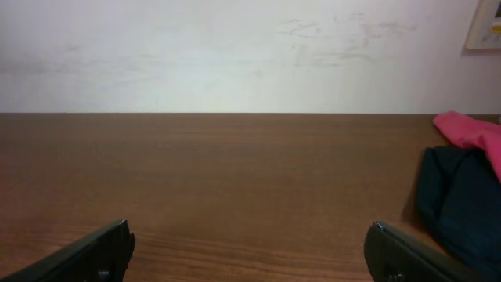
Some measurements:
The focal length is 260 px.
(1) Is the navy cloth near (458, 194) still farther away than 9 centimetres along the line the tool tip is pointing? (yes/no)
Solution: Yes.
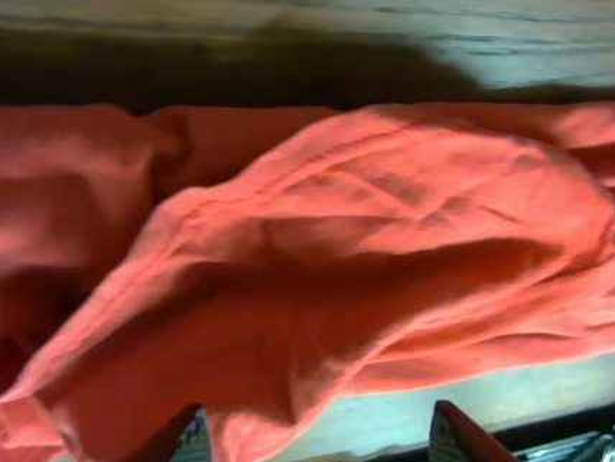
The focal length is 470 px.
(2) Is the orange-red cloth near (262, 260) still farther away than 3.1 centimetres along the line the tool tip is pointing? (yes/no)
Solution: Yes.
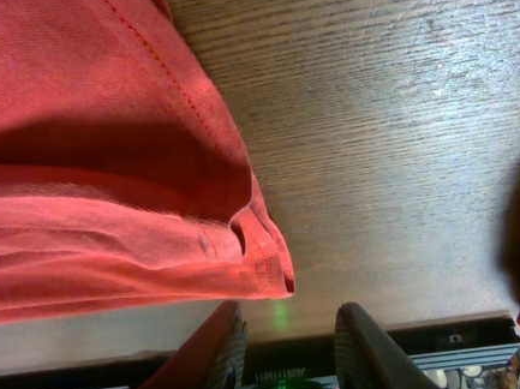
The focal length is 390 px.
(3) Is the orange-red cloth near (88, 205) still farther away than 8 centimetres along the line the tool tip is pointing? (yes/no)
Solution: No.
